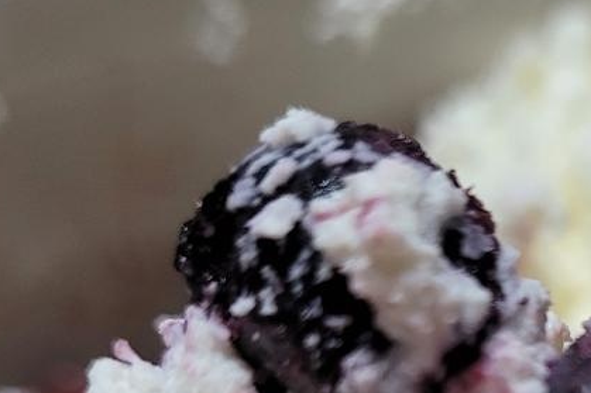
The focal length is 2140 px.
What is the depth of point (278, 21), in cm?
14.6
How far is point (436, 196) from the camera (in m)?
0.10
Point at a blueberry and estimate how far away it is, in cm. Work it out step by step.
Location: (342, 292)
Edge pixels: (215, 188), (480, 351)
Span in the image = sqrt((480 - 215)^2 + (351 - 188)^2) = 311 px
Physical span ≈ 1.5 cm
Distance = focal length * physical span / span in the image = 2140 * 1.5 / 311 = 10.3 cm
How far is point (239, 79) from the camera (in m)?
0.15
